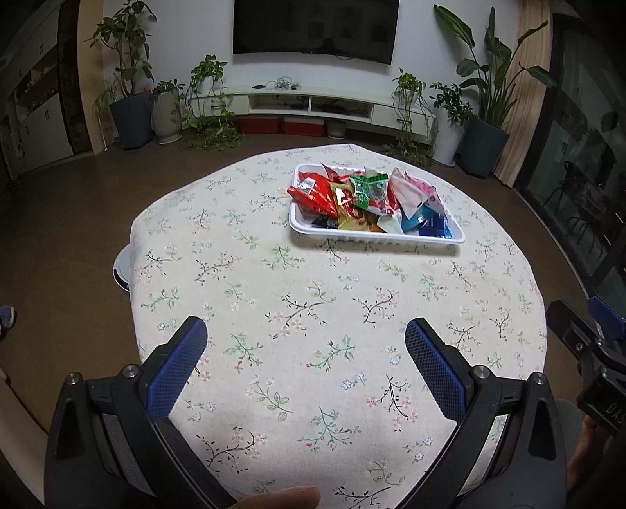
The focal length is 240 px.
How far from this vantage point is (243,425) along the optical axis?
0.182 metres

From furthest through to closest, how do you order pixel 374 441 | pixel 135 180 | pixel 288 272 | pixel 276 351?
1. pixel 135 180
2. pixel 288 272
3. pixel 276 351
4. pixel 374 441

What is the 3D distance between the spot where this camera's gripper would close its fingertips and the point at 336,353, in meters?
0.144

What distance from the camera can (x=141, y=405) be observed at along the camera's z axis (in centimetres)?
4.8

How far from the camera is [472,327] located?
0.269 meters

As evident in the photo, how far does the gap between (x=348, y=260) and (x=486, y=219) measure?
40.8cm

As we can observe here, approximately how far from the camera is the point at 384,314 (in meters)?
0.286

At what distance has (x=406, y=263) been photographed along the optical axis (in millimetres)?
348

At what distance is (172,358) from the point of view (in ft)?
0.243

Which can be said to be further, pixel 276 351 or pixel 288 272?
pixel 288 272

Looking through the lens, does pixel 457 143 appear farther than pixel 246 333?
Yes

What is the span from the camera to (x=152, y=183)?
4.778ft

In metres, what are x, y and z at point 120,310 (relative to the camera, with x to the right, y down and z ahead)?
(-0.807, 0.254, 0.806)

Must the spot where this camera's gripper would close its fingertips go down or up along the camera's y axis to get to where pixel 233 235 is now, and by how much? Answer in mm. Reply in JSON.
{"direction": "up", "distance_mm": 62}

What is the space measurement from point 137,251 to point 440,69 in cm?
254.7

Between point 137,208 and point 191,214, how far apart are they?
1243 mm

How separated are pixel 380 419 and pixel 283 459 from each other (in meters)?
0.104

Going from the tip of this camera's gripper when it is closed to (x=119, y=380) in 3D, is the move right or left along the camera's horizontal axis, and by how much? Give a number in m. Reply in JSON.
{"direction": "left", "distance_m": 0.062}

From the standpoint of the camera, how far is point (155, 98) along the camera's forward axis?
1.569 meters

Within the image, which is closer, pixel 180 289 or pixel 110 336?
pixel 180 289

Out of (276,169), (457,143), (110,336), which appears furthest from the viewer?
(457,143)

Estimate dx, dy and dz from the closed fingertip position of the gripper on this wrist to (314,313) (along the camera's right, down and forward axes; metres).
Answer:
(0.011, 0.038, 0.152)

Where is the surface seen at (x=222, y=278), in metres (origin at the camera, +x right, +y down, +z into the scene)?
(-0.109, 0.035, 0.305)

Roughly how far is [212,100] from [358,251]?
209.5cm

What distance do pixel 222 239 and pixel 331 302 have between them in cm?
18.9

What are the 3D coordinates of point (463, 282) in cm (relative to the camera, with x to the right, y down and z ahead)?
(25.0, 4.7, 32.3)

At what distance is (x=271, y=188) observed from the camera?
1.543ft
